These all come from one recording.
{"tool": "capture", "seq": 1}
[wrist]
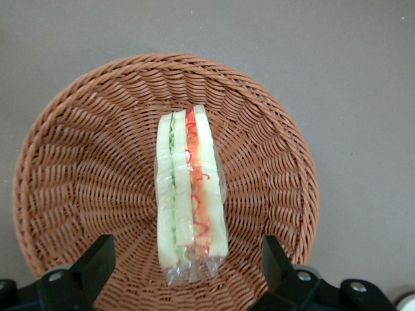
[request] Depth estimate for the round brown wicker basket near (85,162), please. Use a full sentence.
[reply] Relative to the camera, the round brown wicker basket near (85,162) sits at a depth of 11 in.
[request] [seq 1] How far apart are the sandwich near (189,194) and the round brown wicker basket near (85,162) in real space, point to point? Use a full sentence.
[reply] Going straight from the sandwich near (189,194) to the round brown wicker basket near (85,162) covers 6 in.
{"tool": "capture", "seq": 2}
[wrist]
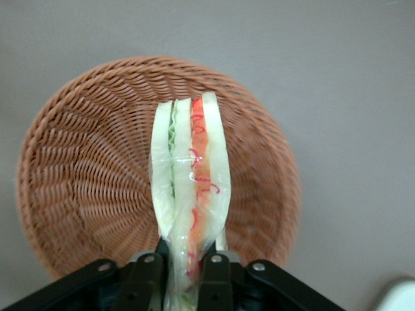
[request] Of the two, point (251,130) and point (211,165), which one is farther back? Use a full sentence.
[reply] Of point (251,130) and point (211,165), the more distant from the viewpoint is point (251,130).
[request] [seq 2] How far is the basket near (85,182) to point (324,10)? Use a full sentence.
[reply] The basket near (85,182) and point (324,10) are 13 in apart.
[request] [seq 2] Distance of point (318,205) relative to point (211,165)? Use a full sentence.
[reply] A straight line from point (211,165) to point (318,205) would be 8 in long.
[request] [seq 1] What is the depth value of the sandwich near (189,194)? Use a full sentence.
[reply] From where the picture was taken, the sandwich near (189,194) is about 7 in away.
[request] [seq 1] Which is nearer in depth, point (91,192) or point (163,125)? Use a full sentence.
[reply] Looking at point (91,192) and point (163,125), what sits nearer the lens is point (163,125).
